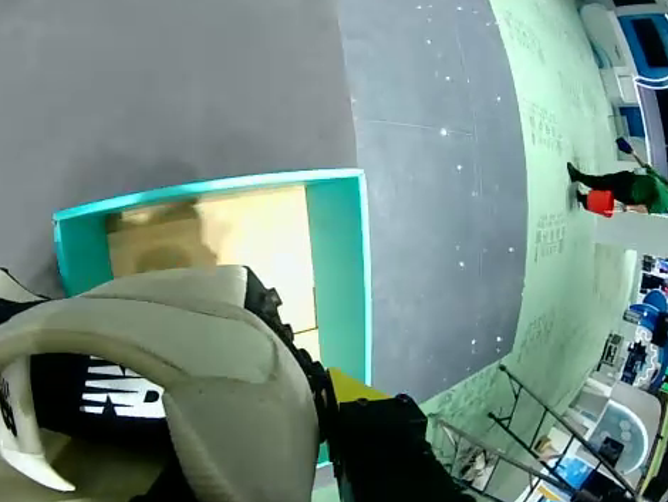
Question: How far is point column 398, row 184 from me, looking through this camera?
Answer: Maybe 50.1 centimeters.

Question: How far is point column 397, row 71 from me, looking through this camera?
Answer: Maybe 45.4 centimeters.

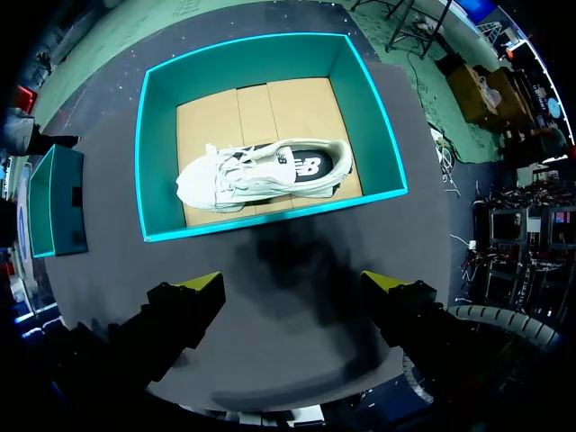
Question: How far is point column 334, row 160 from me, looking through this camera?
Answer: Maybe 29.9 centimeters.

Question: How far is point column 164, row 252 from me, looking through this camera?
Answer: Maybe 32.9 centimeters.

